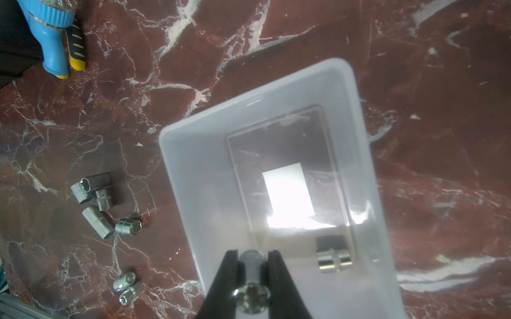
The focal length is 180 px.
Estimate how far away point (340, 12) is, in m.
0.132
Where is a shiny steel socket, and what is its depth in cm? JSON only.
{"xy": [128, 226], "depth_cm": 22.0}
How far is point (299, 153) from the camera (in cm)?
15.5
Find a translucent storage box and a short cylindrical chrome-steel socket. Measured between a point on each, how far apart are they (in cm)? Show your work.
Translucent storage box: at (268, 162), depth ≈ 16.5 cm
Short cylindrical chrome-steel socket: at (91, 213), depth ≈ 24.6 cm
Difference in the image plane ≈ 24.5 cm
Depth difference = 24.6 - 16.5 = 8.1 cm
Distance = sqrt(difference in the image plane^2 + depth difference^2) = sqrt(24.5^2 + 8.1^2) = 25.8 cm
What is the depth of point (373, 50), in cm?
12.9
